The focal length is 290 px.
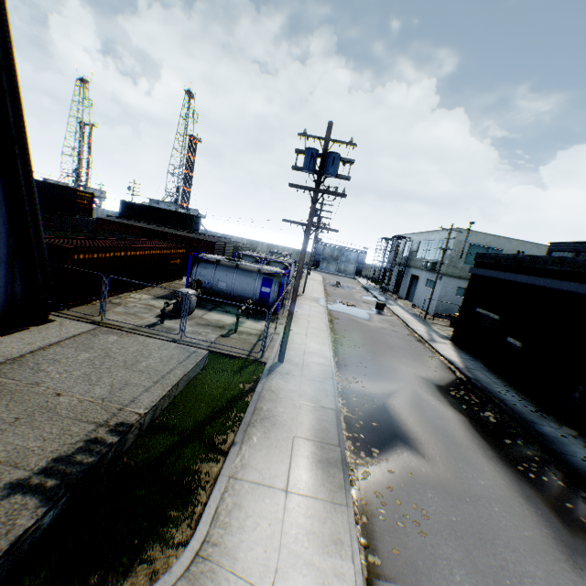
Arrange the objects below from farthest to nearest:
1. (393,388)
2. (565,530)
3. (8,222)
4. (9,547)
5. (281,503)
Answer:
(393,388) → (8,222) → (565,530) → (281,503) → (9,547)

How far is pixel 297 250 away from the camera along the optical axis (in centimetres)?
6750

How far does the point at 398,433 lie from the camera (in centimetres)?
978

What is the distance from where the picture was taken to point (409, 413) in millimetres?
11242

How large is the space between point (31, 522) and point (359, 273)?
66.0 m

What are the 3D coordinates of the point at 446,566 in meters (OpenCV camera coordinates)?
(2.99, 5.33, 5.71)

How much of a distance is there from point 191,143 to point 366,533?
84.7m

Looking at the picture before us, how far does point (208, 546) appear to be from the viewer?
501 centimetres

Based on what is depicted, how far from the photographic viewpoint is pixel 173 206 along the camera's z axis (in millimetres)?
71812

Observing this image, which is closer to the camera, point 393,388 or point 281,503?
point 281,503

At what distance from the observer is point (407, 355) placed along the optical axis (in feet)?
59.7

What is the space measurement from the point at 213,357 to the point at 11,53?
11.1 m

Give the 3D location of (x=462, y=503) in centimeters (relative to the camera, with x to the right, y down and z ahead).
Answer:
(427, 529, 737)

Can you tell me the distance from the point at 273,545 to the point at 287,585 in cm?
64

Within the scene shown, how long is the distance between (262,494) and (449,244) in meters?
33.0

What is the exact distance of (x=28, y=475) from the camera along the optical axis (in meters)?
5.07

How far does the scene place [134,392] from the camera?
7.93m

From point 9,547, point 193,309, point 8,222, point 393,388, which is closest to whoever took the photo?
point 9,547

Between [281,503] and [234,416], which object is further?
[234,416]

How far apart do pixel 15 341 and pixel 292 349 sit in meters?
10.4

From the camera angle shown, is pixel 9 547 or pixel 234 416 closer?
pixel 9 547

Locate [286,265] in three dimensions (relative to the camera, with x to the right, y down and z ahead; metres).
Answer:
(-0.69, -2.82, 29.58)

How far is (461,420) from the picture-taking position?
11508 mm
